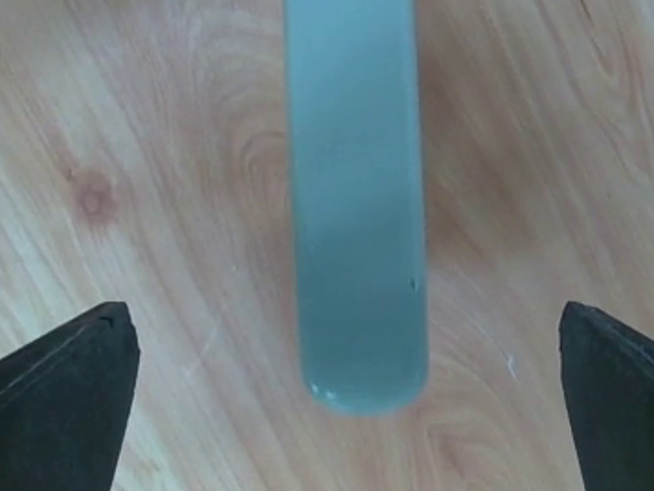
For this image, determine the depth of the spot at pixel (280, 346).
From the viewpoint of this photo, the spot at pixel (280, 346) is 22.7cm away.

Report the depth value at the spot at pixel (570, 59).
The range from the camera to the spot at pixel (570, 59) is 20.4cm.

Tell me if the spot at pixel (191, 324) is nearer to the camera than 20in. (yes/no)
Yes

